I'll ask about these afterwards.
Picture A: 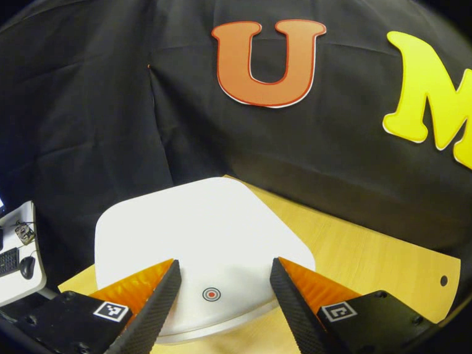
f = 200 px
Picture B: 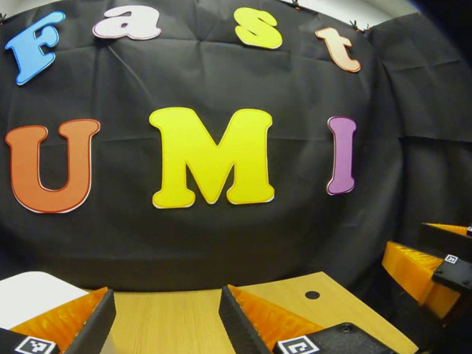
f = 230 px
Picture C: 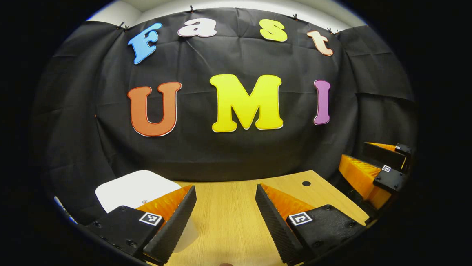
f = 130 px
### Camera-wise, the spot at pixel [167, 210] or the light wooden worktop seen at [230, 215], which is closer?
the spot at pixel [167, 210]

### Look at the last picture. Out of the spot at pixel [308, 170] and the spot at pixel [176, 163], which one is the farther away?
the spot at pixel [308, 170]

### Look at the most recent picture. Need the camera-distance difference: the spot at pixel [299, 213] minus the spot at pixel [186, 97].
-47.9 centimeters

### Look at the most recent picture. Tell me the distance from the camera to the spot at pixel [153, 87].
51.3 centimeters

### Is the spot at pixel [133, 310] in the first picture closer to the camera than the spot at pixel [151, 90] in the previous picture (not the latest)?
yep

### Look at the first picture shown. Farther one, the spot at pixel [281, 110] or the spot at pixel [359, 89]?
the spot at pixel [281, 110]

